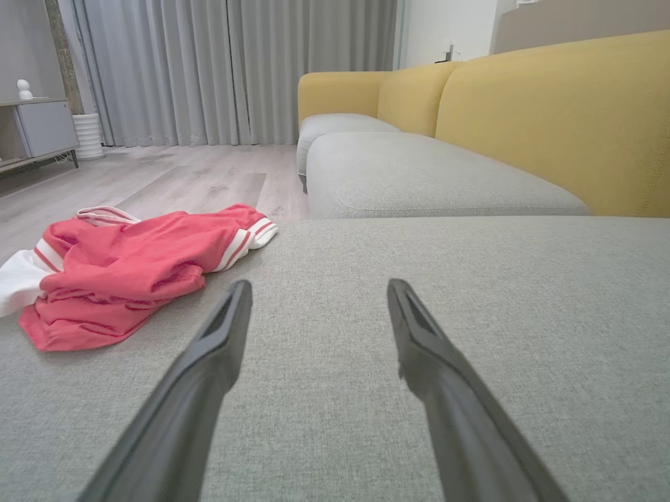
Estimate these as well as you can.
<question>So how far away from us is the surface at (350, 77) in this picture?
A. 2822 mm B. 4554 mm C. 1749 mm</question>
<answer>A</answer>
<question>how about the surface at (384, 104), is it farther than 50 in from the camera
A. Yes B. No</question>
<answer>A</answer>
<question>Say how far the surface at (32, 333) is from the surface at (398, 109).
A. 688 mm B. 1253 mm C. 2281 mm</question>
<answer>C</answer>
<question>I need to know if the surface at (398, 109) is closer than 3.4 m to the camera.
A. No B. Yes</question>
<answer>B</answer>
